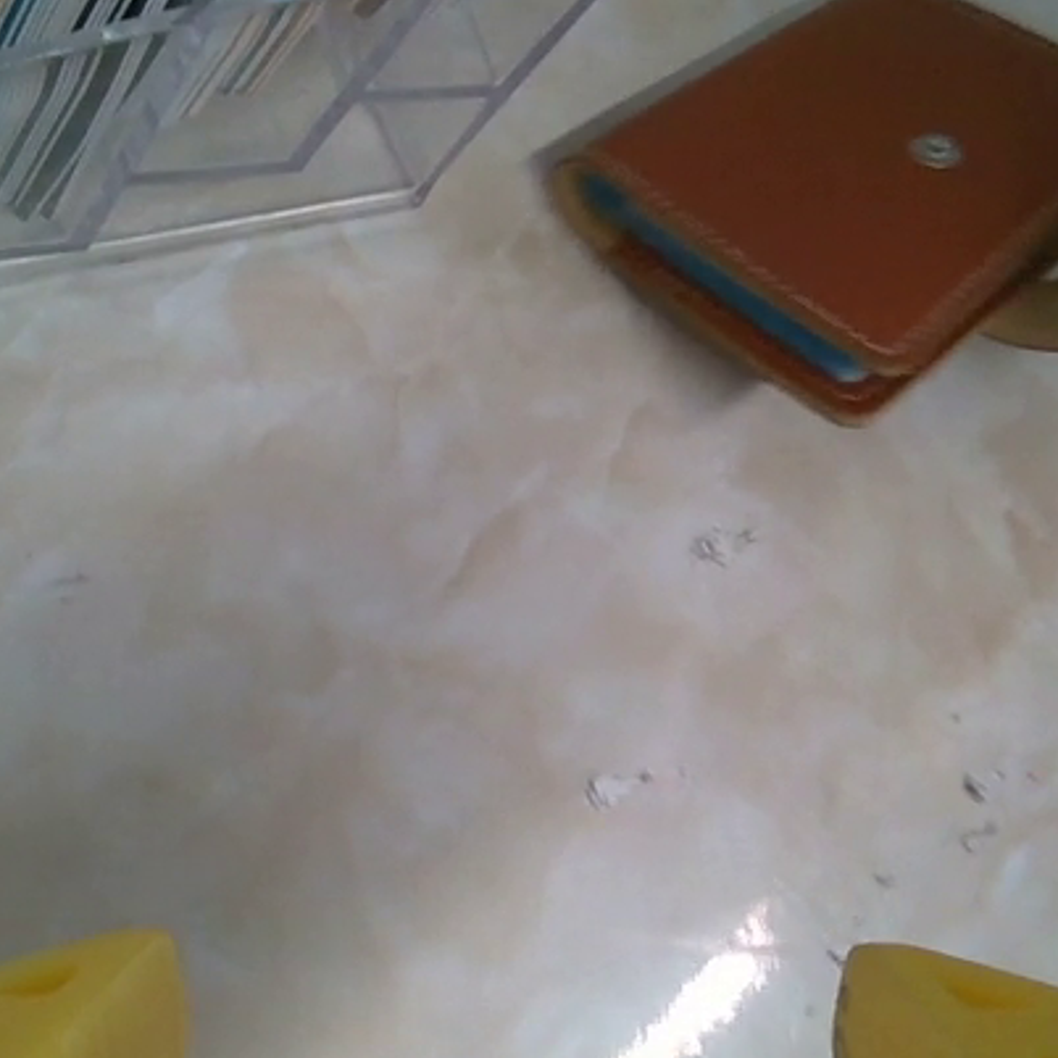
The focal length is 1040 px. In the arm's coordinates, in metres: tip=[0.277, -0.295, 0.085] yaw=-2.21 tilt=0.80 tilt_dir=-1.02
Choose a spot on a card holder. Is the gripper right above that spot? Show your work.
Card holder: at (864, 182)
Going straight down, the gripper lands at: (342, 952)
Offset right in the image ≈ 0.083 m
Offset up in the image ≈ 0.136 m
Image right, in the arm's axes = (cos(yaw), sin(yaw)) = (cos(-2.21), sin(-2.21)) = (-0.597, -0.803)
Image up, in the arm's axes = (-sin(yaw), cos(yaw)) = (0.803, -0.597)
Move = offset right × image right + offset up × image up = 0.083 × (-0.597, -0.803) + 0.136 × (0.803, -0.597) = (0.060, -0.148) m
Target = tip + move = (0.277, -0.295) + (0.060, -0.148) = (0.337, -0.443) m
Length of the move = √(0.060² + (-0.148)²) = 0.160 m
Lined up (within 0.02 m)? 0.160 ≥ 0.02, so no
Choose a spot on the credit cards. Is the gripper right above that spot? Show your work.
Credit cards: at (46, 30)
Going straight down, the gripper lands at: (342, 952)
Offset right in the image ≈ -0.054 m
Offset up in the image ≈ 0.112 m
Image right, in the arm's axes = (cos(yaw), sin(yaw)) = (cos(-2.21), sin(-2.21)) = (-0.597, -0.803)
Image up, in the arm's axes = (-sin(yaw), cos(yaw)) = (0.803, -0.597)
Move = offset right × image right + offset up × image up = -0.054 × (-0.597, -0.803) + 0.112 × (0.803, -0.597) = (0.122, -0.024) m
Target = tip + move = (0.277, -0.295) + (0.122, -0.024) = (0.399, -0.319) m
Length of the move = √(0.122² + (-0.024)²) = 0.124 m
Lined up (within 0.02 m)? 0.124 ≥ 0.02, so no
